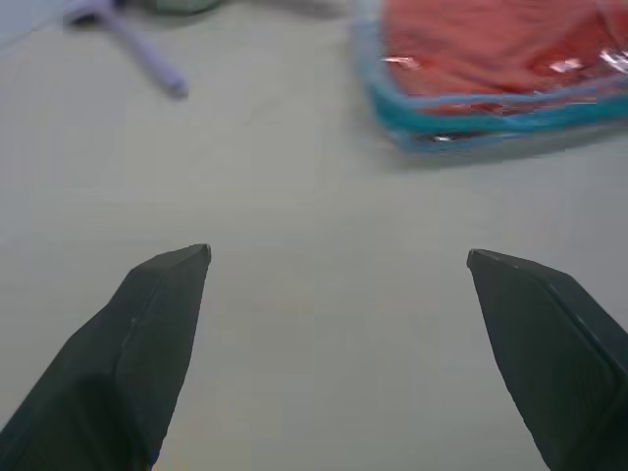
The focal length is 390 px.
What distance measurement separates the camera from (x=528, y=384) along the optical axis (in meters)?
0.074

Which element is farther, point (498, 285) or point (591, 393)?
point (498, 285)

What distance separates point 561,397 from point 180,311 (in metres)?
0.072

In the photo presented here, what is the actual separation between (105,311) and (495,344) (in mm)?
80

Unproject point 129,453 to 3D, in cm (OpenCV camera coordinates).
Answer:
(-3.0, 3.5, 6.2)

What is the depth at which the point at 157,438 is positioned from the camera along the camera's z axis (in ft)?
0.220

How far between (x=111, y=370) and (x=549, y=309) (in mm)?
73

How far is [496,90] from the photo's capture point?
0.276m

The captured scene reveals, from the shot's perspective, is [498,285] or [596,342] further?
[498,285]

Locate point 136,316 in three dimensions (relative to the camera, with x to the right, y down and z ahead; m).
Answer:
(-0.029, 0.013, 0.063)

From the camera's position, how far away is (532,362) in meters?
0.073

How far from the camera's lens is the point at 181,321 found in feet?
0.260

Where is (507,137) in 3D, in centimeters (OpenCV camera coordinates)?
(13.1, -6.7, 25.9)

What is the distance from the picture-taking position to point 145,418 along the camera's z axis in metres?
0.064

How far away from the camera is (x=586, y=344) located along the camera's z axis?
61 mm

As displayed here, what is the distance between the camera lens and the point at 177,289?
0.255ft

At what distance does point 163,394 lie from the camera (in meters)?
0.070

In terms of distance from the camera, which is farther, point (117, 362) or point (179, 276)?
point (179, 276)

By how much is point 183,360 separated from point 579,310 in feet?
0.246
